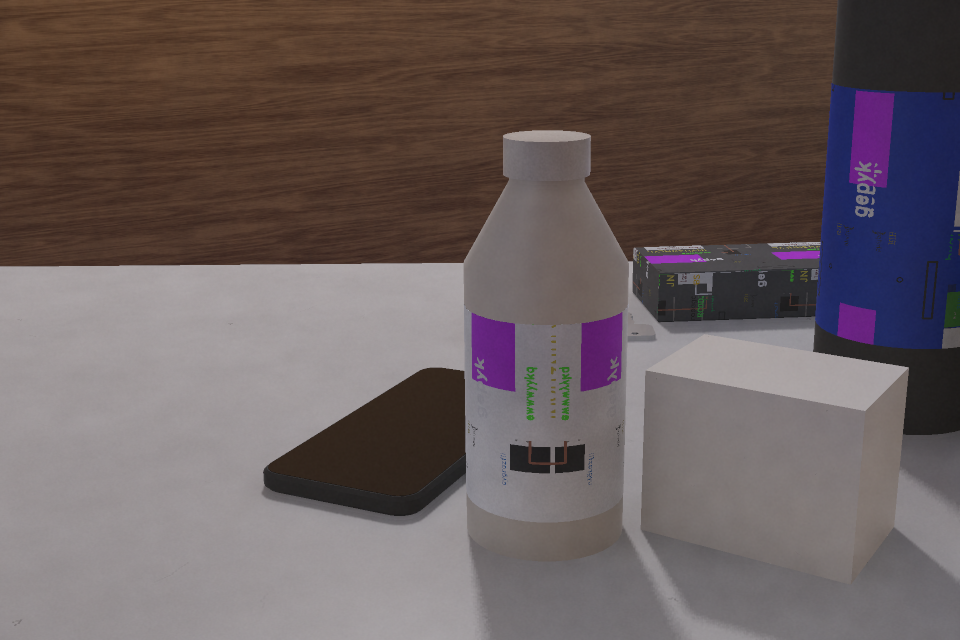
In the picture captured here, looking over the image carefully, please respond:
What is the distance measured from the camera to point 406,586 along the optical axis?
1.345ft

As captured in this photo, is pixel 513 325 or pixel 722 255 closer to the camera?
pixel 513 325

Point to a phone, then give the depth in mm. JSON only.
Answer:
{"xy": [384, 449], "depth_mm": 506}

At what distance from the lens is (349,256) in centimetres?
294.9

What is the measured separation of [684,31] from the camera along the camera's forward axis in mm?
3272

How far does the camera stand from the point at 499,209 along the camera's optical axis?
0.414 meters

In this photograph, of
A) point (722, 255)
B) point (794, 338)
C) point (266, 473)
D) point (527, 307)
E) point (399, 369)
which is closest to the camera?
point (527, 307)

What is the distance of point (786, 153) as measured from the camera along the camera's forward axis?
355.3 centimetres

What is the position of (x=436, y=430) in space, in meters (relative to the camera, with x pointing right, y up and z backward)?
(-0.019, -0.048, -0.526)

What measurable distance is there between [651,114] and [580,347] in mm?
2965

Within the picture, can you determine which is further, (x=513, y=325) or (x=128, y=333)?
(x=128, y=333)

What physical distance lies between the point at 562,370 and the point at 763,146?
3239 millimetres

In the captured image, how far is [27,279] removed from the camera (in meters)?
0.827

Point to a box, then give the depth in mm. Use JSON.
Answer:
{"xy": [727, 281], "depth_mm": 709}

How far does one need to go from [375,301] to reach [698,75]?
107.58 inches

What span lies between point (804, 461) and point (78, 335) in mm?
449

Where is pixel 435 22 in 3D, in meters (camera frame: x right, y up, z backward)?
(-0.107, 0.714, -2.912)

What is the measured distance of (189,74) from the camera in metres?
2.657

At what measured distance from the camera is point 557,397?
0.409 m
